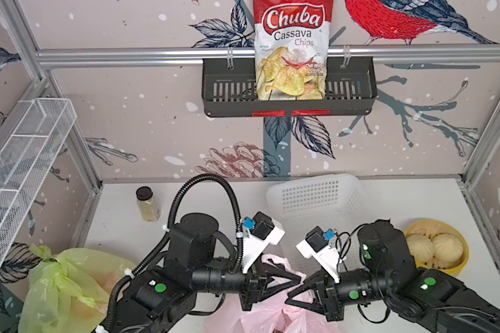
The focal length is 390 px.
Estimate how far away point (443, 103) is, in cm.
110.7
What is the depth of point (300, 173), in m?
1.259
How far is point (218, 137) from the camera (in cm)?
118.3
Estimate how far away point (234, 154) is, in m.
1.220
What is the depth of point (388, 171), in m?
1.261
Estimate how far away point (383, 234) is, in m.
0.593
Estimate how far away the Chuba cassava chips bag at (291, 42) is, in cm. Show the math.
Real span ≈ 16.4 cm
Edges: (254, 42), (328, 42)
Apparent span = 328 − 254 = 74 px
Distance = focal length × real span ÷ apparent span = 390 × 16.4 ÷ 74 = 86.4 cm
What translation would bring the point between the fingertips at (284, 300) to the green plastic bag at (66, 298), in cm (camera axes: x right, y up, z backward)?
-44.7, -2.2, -11.5
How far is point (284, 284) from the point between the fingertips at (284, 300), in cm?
4.6
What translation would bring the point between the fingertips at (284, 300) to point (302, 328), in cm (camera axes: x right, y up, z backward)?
2.9, -4.4, 2.6
